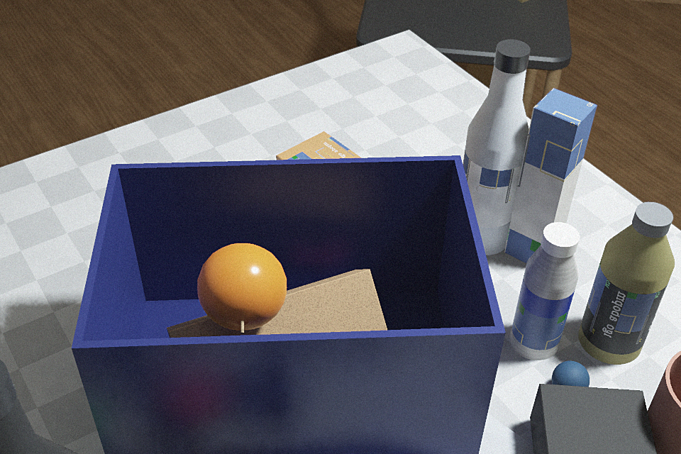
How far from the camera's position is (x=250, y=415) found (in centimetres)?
65.4

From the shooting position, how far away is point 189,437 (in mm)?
669

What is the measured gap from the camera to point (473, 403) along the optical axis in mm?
660

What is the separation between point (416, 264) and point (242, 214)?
176 mm

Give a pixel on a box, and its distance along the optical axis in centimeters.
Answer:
(548, 169), 80.9 centimeters

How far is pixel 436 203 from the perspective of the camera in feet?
2.554

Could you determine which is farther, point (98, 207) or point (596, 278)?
point (98, 207)

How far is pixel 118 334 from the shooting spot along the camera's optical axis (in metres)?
0.714

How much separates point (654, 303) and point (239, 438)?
37.3cm

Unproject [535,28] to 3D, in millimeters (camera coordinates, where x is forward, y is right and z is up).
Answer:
(1801, 408, 416)

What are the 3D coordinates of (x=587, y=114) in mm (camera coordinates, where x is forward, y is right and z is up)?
(773, 221, 101)

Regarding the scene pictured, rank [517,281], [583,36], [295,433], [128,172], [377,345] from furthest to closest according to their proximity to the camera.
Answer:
[583,36]
[517,281]
[128,172]
[295,433]
[377,345]

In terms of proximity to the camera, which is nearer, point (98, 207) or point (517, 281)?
point (517, 281)

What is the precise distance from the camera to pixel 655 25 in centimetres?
271.9

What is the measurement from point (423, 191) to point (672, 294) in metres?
0.295

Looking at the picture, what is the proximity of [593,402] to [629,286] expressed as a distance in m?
0.104

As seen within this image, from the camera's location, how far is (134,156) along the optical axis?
3.338 feet

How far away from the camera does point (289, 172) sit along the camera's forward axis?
74.3 cm
